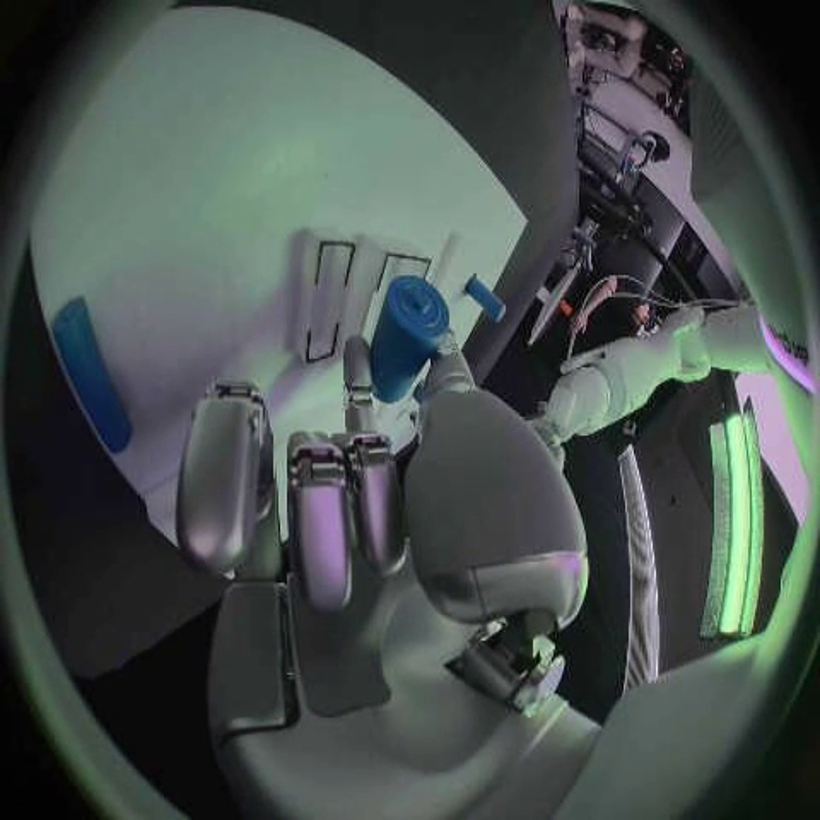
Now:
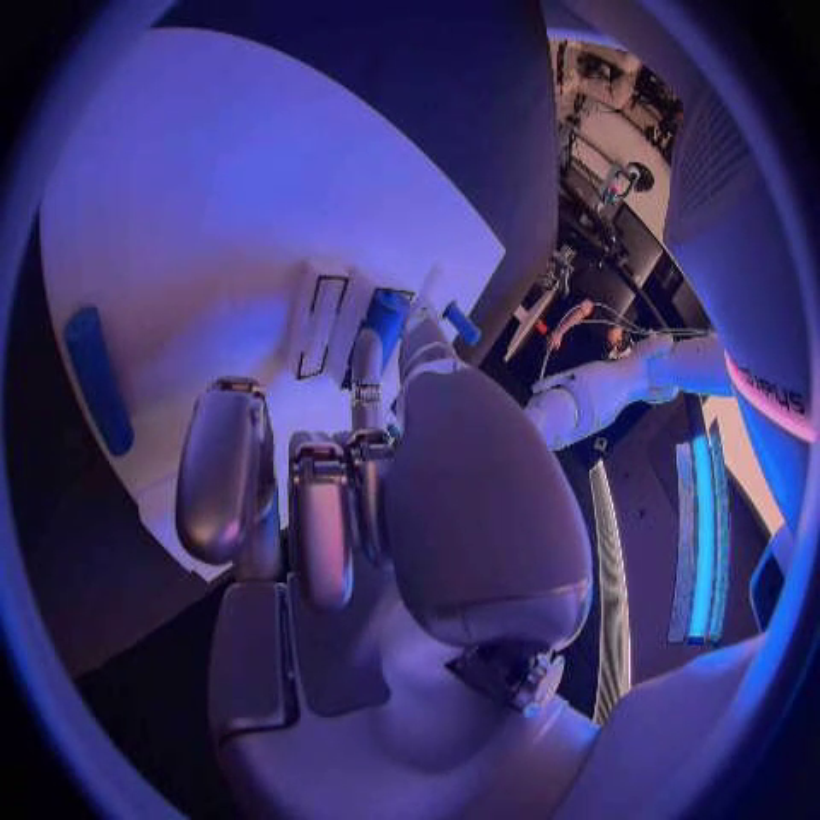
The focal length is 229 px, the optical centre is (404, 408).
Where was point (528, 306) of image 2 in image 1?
[551, 287]
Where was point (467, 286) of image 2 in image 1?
[489, 257]
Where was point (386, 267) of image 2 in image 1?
[400, 235]
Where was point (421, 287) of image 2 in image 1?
[438, 257]
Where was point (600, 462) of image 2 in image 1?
[630, 447]
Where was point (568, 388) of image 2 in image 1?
[598, 367]
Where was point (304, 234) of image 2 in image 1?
[304, 200]
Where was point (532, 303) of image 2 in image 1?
[554, 283]
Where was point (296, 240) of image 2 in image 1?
[294, 206]
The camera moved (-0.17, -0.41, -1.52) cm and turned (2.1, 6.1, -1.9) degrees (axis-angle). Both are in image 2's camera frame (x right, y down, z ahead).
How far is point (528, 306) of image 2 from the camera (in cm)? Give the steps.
Same point in image 1: (551, 287)
Lens distortion: too large to triangulate
Depth by eye ~ 144.8 cm
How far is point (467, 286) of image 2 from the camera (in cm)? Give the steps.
Same point in image 1: (489, 257)
Lens distortion: too large to triangulate
Depth by eye ~ 24.8 cm
